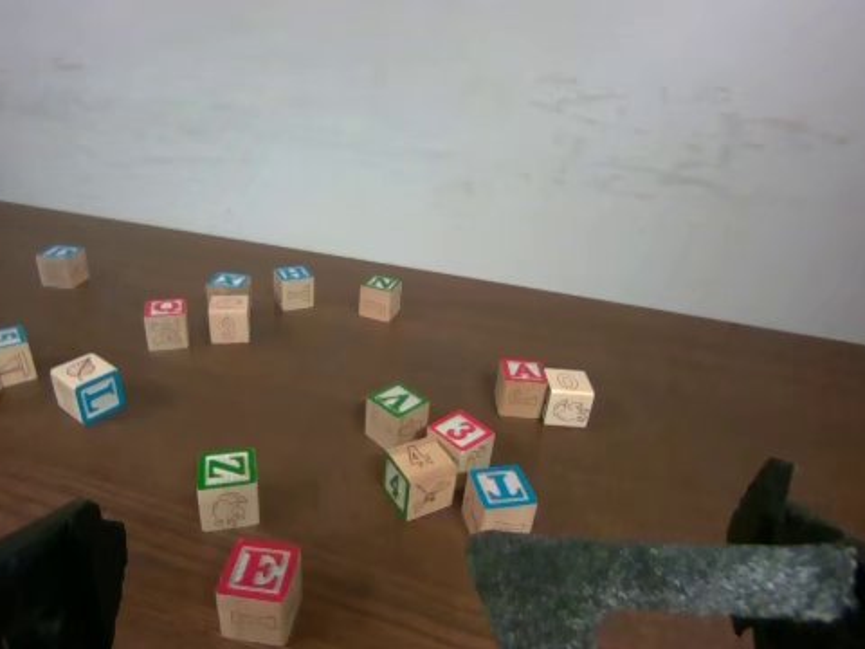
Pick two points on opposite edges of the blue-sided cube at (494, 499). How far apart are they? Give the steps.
Actual size: about 3.9 cm
Opposite edges: (464, 499), (536, 499)
Size in pixels = 536 - 464 = 72 px
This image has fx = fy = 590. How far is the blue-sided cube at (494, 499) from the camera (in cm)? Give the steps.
Depth = focal length * actual size / size in pixels = 590 * 3.9 / 72 = 32.0 cm
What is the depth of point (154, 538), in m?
0.31
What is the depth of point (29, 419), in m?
0.38
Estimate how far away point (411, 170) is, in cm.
60.2
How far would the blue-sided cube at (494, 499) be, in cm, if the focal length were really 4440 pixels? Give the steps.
Depth = focal length * actual size / size in pixels = 4440 * 3.9 / 72 = 240.5 cm
